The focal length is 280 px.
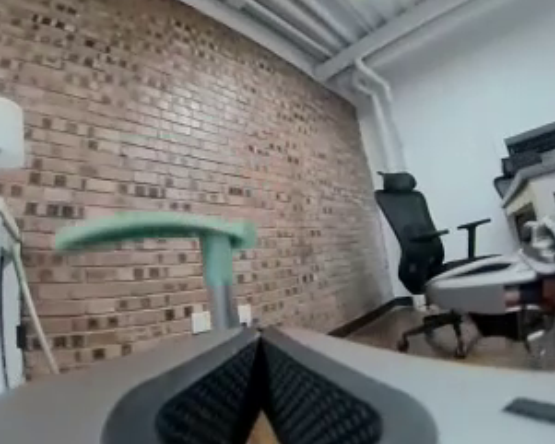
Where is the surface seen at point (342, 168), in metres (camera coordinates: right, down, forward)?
(0.582, -0.471, 2.435)

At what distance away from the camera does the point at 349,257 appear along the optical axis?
224.4 cm

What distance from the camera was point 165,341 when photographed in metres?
1.06

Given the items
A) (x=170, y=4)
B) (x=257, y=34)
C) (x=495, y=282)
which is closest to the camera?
(x=495, y=282)

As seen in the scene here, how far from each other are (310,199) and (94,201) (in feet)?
4.66

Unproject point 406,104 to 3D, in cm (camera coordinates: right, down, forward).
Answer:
(132.4, -115.5, 254.3)

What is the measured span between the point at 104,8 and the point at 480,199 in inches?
119.83

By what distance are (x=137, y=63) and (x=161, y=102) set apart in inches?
9.47

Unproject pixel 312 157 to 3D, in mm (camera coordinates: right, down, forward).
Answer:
(278, -499, 2117)

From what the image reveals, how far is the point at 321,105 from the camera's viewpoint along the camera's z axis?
2.42 metres

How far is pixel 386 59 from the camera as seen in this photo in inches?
87.55

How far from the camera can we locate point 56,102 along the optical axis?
0.84m

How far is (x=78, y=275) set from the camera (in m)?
0.85

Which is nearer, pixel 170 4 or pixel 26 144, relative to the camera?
pixel 26 144

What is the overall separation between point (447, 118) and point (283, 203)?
185.6cm

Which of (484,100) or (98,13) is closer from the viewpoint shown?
(98,13)

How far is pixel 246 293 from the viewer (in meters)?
1.42

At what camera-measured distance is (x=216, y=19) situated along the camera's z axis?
160.6 cm

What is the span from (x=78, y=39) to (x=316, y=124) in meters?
1.85

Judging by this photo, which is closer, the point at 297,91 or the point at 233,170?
the point at 233,170

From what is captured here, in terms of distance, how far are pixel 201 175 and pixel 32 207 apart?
77.8cm

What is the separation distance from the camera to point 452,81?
7.377 feet

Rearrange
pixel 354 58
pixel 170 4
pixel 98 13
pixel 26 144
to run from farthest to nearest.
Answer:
pixel 354 58 > pixel 170 4 > pixel 98 13 > pixel 26 144
